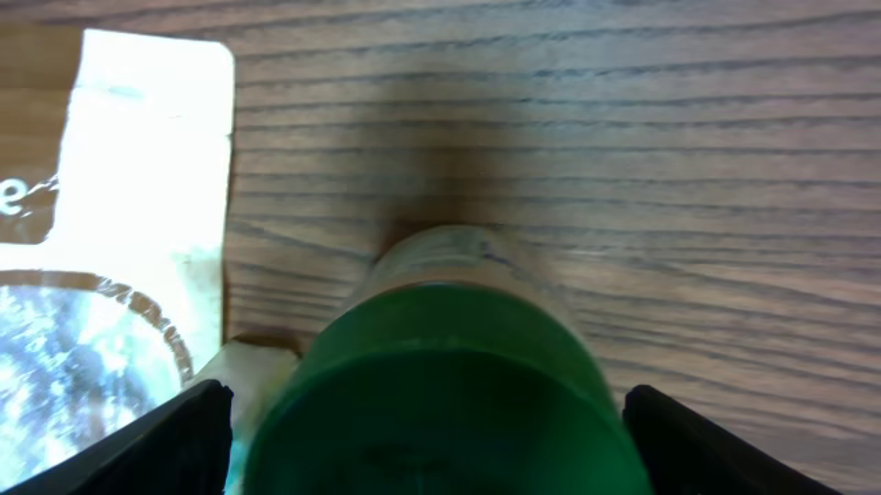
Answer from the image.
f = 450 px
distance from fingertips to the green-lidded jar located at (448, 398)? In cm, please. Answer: 3.4
